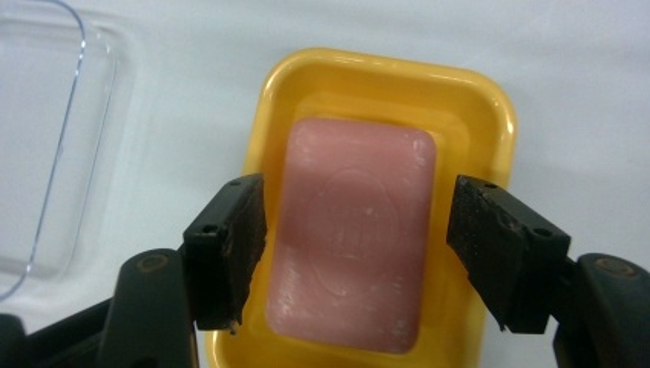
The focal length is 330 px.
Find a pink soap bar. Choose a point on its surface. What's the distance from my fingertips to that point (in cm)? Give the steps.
Where the fingertips would meet: pixel (350, 203), depth ≈ 11.2 cm
Pink soap bar: pixel (357, 181), depth ≈ 9.9 cm
Ahead = object depth - fingertip depth = 9.9 - 11.2 = -1.3 cm
Right of the fingertips ≈ 0.1 cm
Down from the fingertips ≈ -0.7 cm
Distance = √(ahead² + right² + down²) = √((-1.3)² + 0.1² + (-0.7)²) = 1.5 cm
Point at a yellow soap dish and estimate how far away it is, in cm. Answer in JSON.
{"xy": [325, 83], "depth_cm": 13.2}
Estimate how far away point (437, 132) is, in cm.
14.0
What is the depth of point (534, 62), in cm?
15.0
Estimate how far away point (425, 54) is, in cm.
15.5
